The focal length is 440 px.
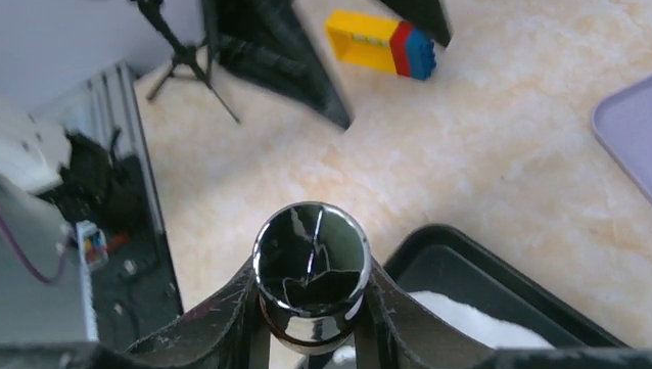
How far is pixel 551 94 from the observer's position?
0.505m

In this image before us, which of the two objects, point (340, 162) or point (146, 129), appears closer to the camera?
point (340, 162)

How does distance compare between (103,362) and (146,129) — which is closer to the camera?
(103,362)

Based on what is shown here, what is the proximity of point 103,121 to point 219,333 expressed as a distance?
2.432ft

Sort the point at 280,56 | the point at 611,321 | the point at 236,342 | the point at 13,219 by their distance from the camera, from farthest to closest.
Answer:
the point at 13,219
the point at 611,321
the point at 280,56
the point at 236,342

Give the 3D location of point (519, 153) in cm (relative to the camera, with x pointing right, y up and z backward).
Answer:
(21.3, 3.4, -48.5)

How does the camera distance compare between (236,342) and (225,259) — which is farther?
(225,259)

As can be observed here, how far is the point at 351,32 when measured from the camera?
556mm

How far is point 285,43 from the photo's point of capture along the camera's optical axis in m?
0.210

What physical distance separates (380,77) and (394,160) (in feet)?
0.427

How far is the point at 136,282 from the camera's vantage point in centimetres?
56.2

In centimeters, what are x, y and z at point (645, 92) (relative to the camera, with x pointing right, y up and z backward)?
(34.2, 9.8, -46.9)

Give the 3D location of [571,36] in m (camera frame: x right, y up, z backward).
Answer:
(0.295, 0.178, -0.530)

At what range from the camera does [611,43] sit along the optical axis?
51.0 cm

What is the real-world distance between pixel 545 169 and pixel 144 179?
0.522 meters

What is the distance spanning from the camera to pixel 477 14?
0.588 m

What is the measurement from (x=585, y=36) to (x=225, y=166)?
47.8 centimetres

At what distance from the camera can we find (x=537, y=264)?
43.0 cm

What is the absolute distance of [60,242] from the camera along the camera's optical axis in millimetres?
632

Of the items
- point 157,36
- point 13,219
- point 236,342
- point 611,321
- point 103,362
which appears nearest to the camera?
point 103,362

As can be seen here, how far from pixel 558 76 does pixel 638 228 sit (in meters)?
0.195

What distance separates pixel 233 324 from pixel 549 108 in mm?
506

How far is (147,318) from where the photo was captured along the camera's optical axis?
0.534m
